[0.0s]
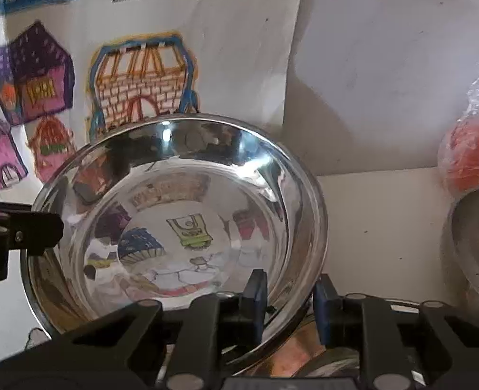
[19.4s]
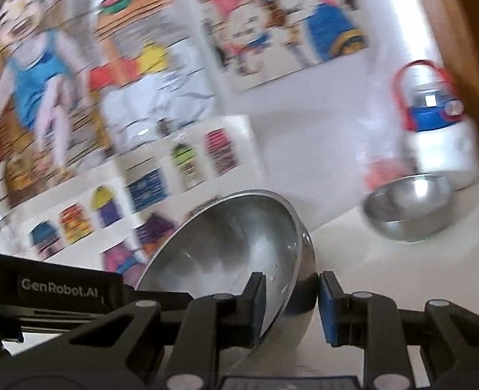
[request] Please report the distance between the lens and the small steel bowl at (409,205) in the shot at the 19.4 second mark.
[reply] I'd estimate 43.1cm.
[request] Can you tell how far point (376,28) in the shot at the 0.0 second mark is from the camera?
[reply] Roughly 21.8cm.
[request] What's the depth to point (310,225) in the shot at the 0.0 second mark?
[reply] It's about 16.0cm away.
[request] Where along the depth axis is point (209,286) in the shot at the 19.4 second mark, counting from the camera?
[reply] That's 20.3cm.
